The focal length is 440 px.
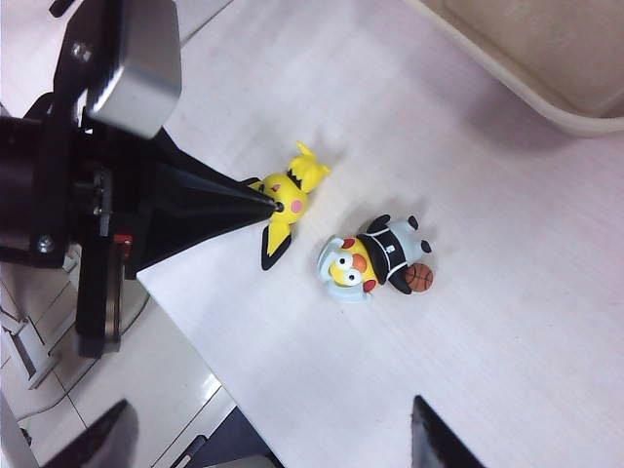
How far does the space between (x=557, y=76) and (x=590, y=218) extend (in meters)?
0.081

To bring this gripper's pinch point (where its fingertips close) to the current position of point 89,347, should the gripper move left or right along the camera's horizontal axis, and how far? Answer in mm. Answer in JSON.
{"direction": "left", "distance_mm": 79}

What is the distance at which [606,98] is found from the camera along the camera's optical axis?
232 millimetres

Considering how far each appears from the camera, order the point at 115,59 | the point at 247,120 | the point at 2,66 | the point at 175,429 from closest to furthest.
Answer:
the point at 115,59, the point at 247,120, the point at 2,66, the point at 175,429

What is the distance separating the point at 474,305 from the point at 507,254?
3.2 centimetres

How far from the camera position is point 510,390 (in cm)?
22.0

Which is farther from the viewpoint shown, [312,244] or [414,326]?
[312,244]

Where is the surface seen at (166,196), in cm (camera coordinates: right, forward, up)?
(-6.9, 20.2, 1.6)

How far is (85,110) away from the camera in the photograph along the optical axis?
15.9cm

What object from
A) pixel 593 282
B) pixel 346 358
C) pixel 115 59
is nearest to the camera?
pixel 115 59

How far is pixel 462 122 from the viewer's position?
0.261 m

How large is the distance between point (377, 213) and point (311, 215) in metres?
0.043

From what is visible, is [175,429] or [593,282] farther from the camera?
[175,429]

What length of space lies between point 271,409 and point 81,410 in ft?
4.293

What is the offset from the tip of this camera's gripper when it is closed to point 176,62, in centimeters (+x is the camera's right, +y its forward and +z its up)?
(-3.7, 5.1, 9.3)

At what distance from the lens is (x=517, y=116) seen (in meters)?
0.250

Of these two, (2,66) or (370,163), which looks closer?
(370,163)

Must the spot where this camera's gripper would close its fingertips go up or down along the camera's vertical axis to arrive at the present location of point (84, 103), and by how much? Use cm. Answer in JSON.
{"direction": "up", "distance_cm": 8.1}

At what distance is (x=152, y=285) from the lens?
31.7cm

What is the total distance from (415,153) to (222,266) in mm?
146

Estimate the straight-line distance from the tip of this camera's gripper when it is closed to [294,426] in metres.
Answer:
0.177

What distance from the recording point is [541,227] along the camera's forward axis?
232 mm

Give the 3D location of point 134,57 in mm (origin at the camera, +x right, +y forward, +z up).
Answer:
(-55, 133, 52)

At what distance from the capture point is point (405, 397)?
237 mm

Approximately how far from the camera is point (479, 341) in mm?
230

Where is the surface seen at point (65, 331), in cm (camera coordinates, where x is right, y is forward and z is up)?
(-79.3, 140.3, -31.0)

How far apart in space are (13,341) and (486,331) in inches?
65.51
